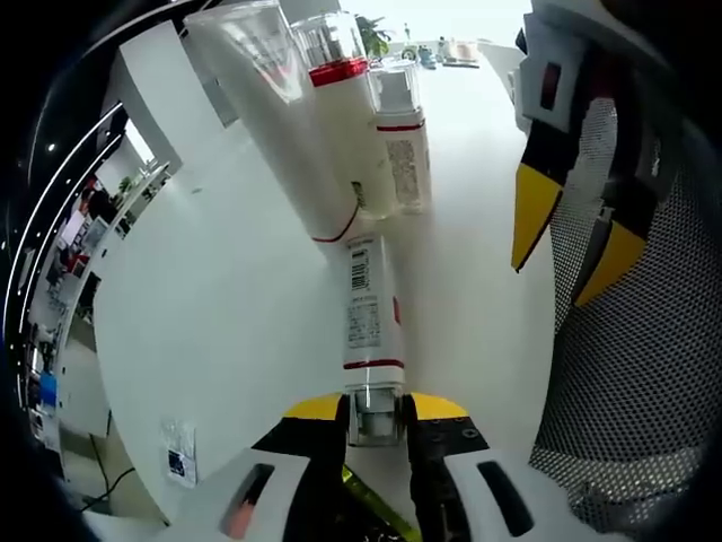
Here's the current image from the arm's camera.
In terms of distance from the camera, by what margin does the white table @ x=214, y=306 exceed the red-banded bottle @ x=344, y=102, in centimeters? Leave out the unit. 8.3
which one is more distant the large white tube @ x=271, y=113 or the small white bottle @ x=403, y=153 small white bottle
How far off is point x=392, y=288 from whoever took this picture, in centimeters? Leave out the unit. 13.6
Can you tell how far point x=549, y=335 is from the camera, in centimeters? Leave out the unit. 11.8
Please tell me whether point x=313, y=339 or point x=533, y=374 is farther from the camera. point x=313, y=339
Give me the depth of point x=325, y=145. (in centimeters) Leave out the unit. 11.1
